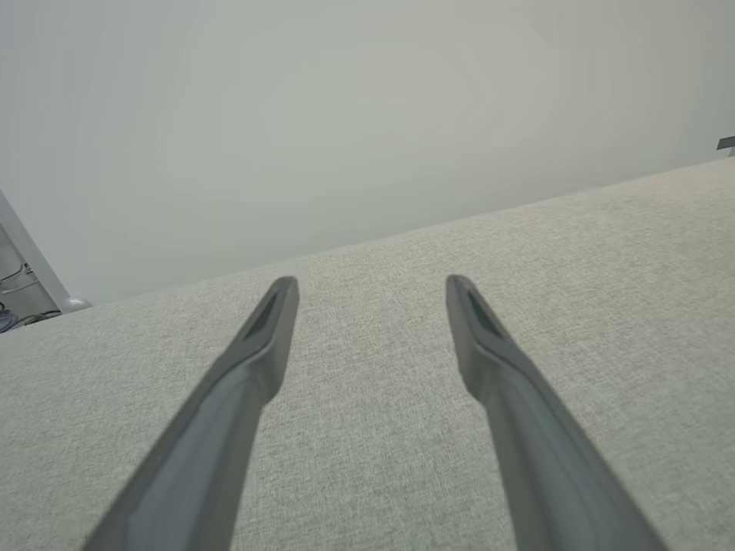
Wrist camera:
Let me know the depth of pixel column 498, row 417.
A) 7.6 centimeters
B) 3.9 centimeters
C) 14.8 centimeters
A)
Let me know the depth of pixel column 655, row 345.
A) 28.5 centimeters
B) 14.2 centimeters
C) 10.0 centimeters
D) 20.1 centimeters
D)
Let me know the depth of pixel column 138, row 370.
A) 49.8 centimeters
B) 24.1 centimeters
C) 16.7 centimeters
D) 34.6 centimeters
B)
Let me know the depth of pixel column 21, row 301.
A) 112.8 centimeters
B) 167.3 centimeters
A)
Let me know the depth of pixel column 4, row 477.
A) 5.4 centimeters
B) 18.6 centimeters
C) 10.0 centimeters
B)
